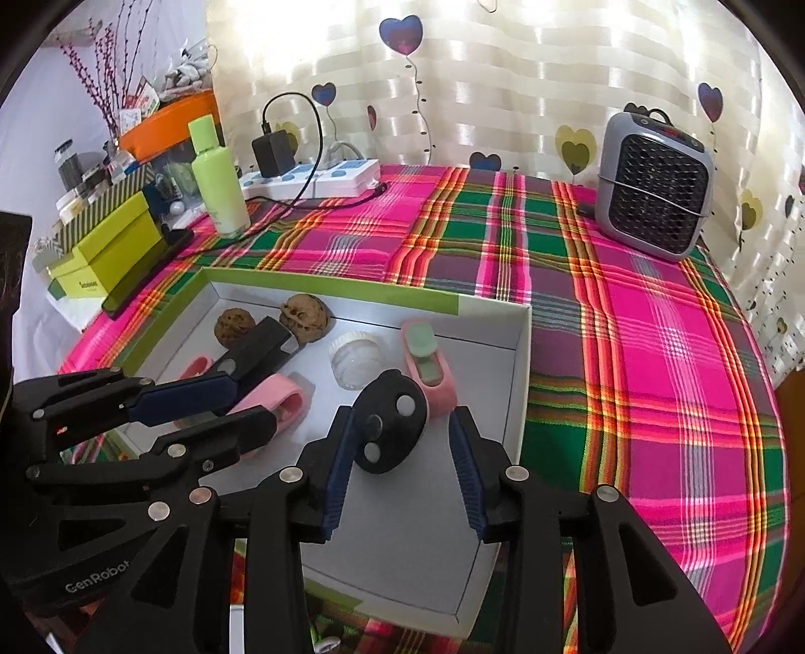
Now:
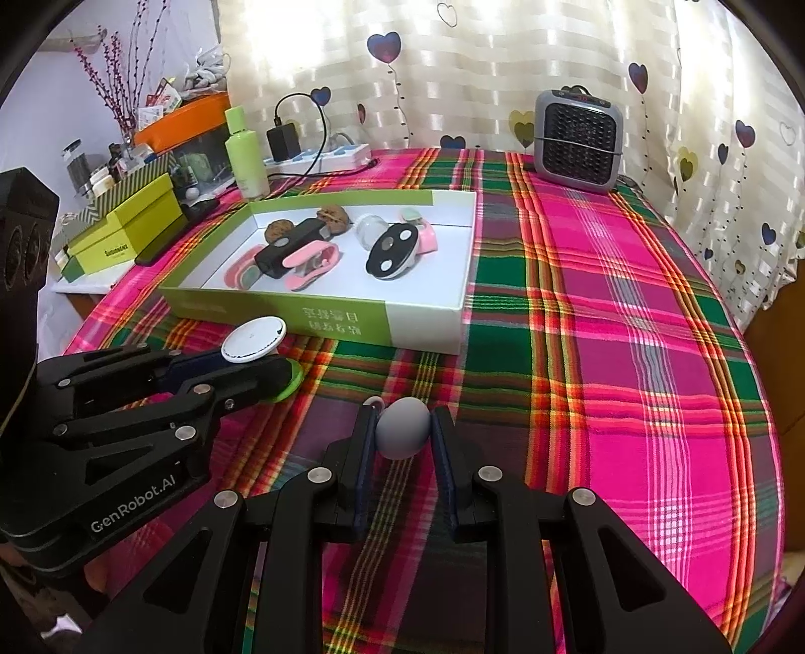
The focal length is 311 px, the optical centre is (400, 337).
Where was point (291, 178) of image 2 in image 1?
[275, 206]
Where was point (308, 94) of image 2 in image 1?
[305, 94]
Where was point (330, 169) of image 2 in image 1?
[326, 194]
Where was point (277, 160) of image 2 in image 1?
[265, 176]
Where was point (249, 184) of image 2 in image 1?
[221, 218]
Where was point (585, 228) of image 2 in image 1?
[663, 341]
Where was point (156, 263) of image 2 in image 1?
[119, 318]
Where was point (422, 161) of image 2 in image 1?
[445, 189]
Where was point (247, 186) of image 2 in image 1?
[219, 220]
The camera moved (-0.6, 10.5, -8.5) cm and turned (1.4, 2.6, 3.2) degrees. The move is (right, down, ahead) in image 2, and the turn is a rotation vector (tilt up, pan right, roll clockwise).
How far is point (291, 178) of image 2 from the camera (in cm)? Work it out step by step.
In image 1: (275, 206)
Lens distortion: too large to triangulate
Depth ≈ 44.1 cm
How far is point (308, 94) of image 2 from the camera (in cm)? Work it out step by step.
In image 1: (305, 94)
Lens distortion: too large to triangulate
Depth ≈ 47.0 cm
